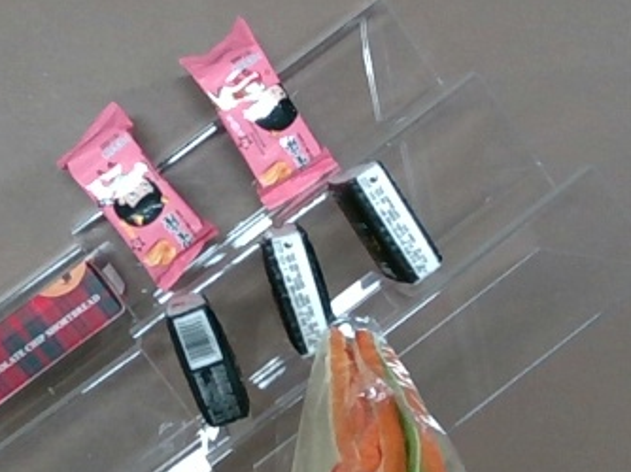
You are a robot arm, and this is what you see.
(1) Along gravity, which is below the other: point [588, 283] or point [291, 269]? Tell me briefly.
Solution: It's point [588, 283].
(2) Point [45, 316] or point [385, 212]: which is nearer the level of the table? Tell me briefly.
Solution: Point [45, 316] is lower.
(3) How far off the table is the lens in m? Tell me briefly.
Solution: The camera is at 0.564 meters.
